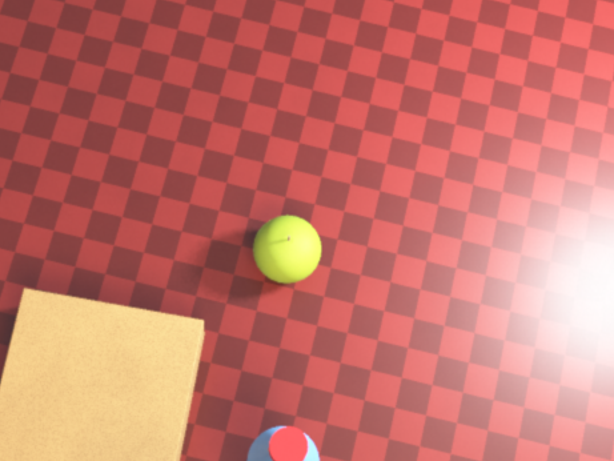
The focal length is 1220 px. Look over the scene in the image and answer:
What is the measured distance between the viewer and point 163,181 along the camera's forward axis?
1.232 meters

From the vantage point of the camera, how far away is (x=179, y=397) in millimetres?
1104

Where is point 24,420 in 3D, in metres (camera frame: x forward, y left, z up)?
(1.089, 0.253, -0.170)

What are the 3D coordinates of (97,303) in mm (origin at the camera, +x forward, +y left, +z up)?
(1127, 193, -67)

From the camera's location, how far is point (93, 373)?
1106 millimetres

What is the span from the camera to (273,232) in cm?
116.3

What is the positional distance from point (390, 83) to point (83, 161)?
32.9cm

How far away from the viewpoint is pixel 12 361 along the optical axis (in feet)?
3.623

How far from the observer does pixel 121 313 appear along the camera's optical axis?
3.691 ft

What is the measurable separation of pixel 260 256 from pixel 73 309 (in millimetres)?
182

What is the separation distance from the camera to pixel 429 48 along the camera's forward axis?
4.262 feet

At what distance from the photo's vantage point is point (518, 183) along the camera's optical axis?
49.51 inches

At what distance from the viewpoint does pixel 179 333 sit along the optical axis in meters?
1.123

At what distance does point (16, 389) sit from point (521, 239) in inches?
20.36

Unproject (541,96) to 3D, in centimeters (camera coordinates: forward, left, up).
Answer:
(129.0, -24.7, 14.1)
